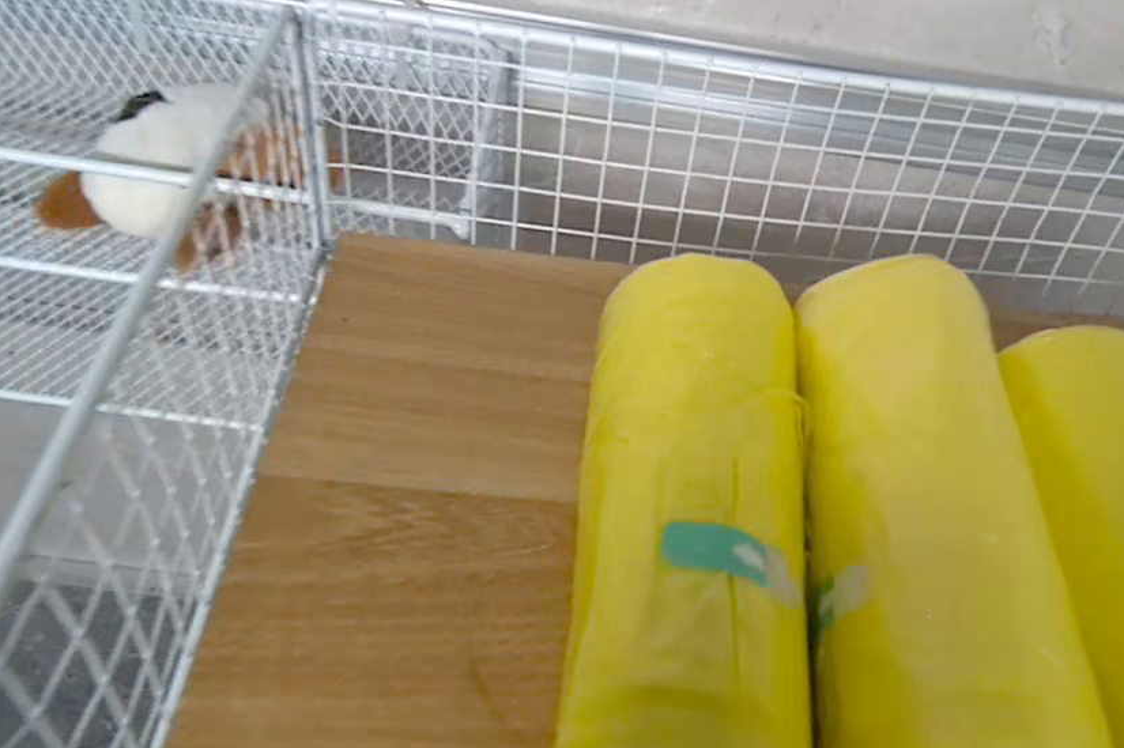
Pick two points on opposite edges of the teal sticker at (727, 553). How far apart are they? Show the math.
Real size: about 2.5 cm
Edge pixels: (661, 535), (790, 571)
Size in pixels = sqrt((790 - 661)^2 + (571 - 535)^2) = 134 px
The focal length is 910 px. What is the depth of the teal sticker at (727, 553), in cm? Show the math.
Depth = focal length * real size / size in pixels = 910 * 2.5 / 134 = 17.0 cm
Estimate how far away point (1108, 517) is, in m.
0.193
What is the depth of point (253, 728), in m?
0.178
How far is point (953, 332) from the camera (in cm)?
21.6
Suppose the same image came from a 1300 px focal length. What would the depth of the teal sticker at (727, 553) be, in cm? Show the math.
Depth = focal length * real size / size in pixels = 1300 * 2.5 / 134 = 24.3 cm
